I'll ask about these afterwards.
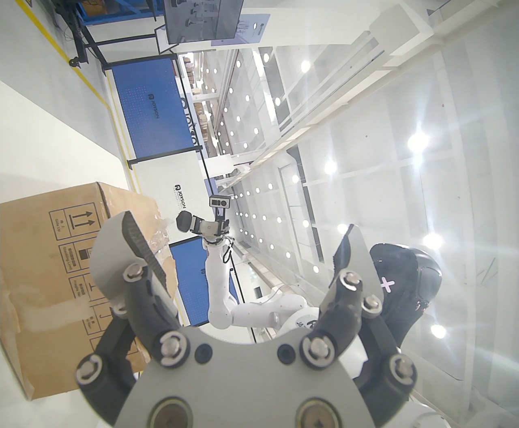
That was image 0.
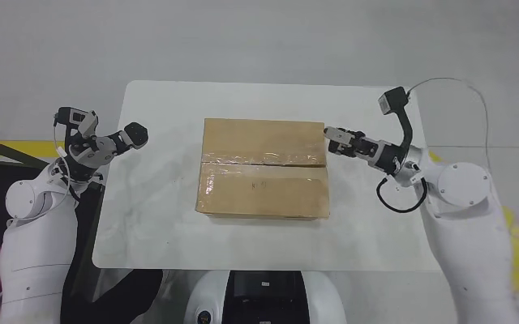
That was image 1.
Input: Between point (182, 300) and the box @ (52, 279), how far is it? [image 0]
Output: ~3.19 meters
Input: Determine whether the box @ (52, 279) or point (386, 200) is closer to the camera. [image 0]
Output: the box @ (52, 279)
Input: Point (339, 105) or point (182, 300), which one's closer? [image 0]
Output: point (182, 300)
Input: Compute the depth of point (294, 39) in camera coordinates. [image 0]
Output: ~2.62 meters
